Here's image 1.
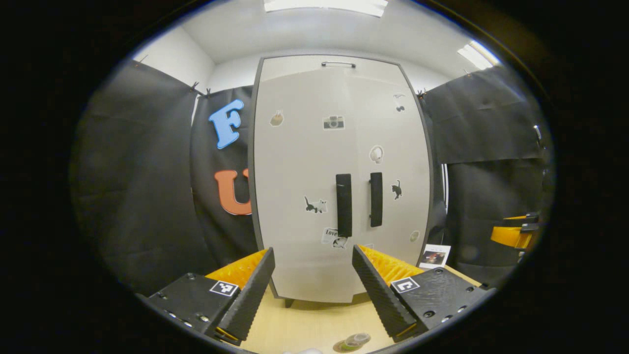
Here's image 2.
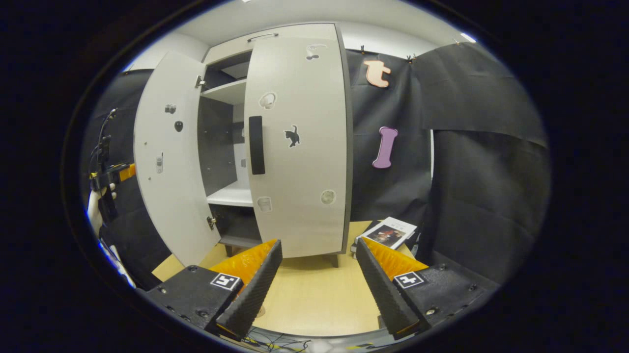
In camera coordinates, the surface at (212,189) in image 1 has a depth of 88 centimetres.
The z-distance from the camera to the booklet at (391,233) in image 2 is 57 centimetres.
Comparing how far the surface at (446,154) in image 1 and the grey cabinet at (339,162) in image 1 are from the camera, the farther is the surface at (446,154) in image 1.
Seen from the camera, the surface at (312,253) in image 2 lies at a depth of 48 centimetres.
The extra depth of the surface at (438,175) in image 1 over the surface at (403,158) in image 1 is 45 centimetres.
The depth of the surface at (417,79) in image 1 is 84 centimetres.
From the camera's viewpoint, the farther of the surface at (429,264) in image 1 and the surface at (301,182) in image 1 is the surface at (429,264) in image 1.
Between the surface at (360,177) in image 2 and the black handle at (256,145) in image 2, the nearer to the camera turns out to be the black handle at (256,145) in image 2.
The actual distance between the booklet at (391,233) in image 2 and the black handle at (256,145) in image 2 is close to 62 centimetres.
